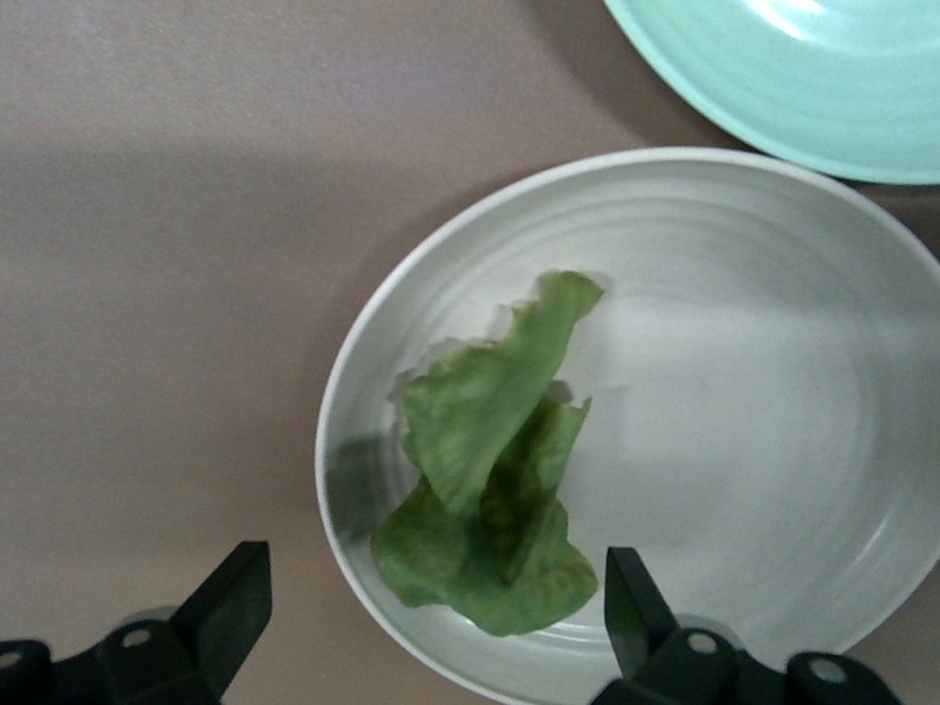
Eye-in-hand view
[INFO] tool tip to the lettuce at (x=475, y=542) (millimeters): 14
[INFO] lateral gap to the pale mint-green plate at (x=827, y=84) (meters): 0.101 to the right
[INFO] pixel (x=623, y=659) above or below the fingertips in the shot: below
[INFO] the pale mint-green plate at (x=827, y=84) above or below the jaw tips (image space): above
